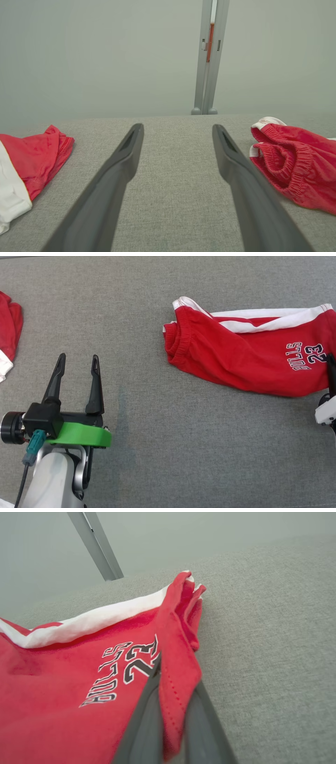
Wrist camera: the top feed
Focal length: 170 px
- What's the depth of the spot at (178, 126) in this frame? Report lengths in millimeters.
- Its depth is about 348 mm.
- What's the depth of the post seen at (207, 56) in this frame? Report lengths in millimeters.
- Its depth is about 594 mm.
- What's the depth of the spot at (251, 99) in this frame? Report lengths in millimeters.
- Its depth is about 684 mm.
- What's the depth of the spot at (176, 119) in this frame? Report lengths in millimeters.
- Its depth is about 382 mm.
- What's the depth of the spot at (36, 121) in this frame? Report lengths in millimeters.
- Its depth is about 687 mm.
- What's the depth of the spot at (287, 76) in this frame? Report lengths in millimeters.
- Its depth is about 637 mm.
